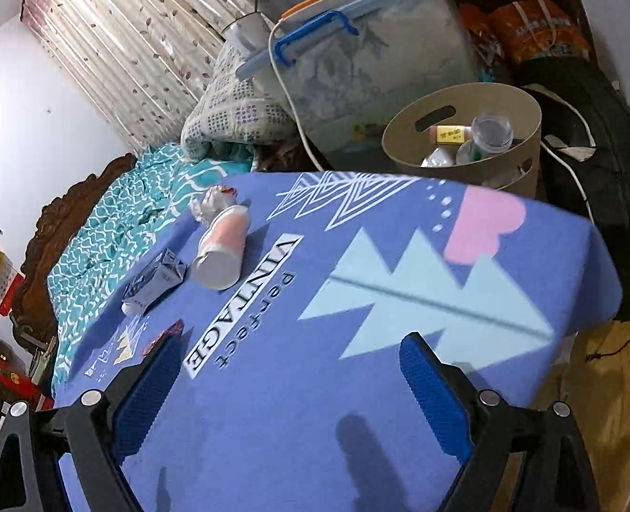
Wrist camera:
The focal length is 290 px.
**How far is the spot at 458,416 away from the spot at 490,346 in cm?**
7.3 centimetres

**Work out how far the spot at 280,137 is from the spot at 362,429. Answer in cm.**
64.9 centimetres

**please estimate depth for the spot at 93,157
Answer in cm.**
178.6 centimetres

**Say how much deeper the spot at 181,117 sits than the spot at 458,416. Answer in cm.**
149.7 centimetres

